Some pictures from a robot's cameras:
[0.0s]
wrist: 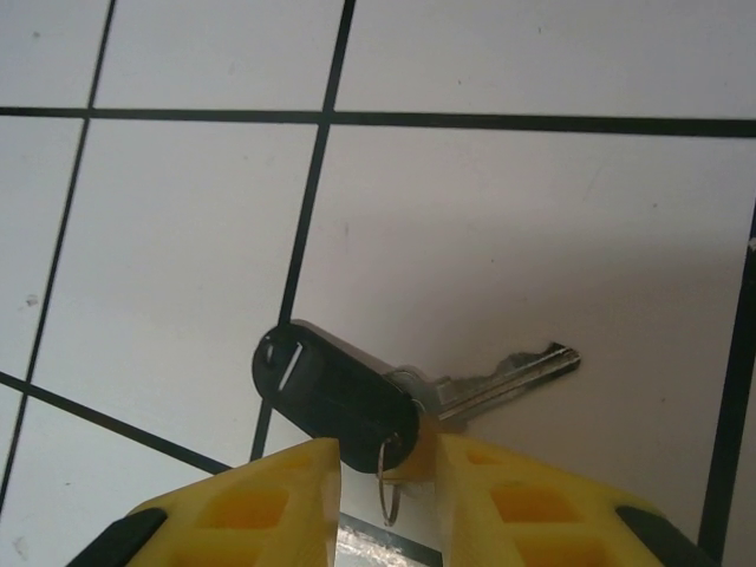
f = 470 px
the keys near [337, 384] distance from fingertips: 1 inch
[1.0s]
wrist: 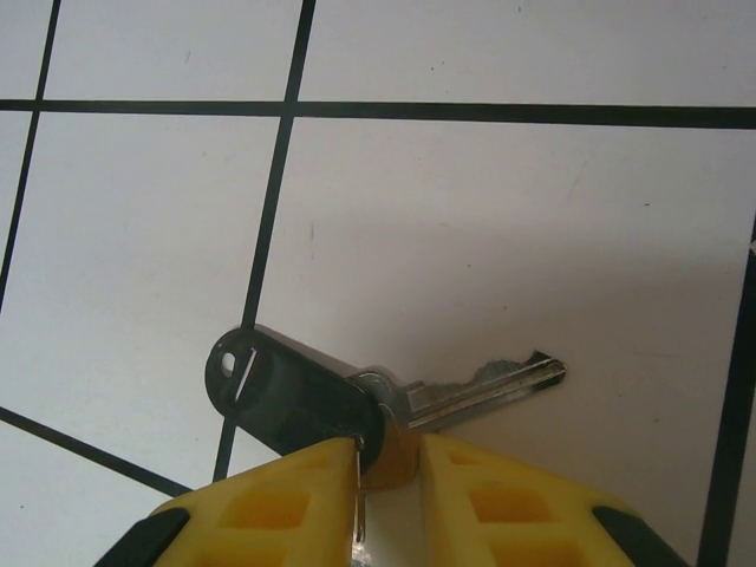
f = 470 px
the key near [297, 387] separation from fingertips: 1 inch
